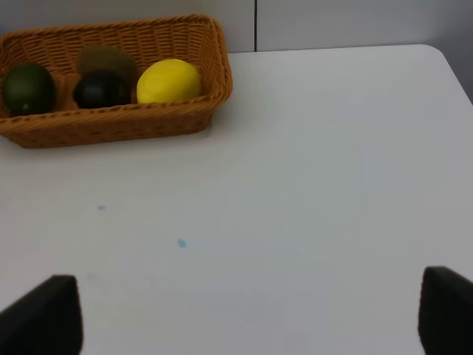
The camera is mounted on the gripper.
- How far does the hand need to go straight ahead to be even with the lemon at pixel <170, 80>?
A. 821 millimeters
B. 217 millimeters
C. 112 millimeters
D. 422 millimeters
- D
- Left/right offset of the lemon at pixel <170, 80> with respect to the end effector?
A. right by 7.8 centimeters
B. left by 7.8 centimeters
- B
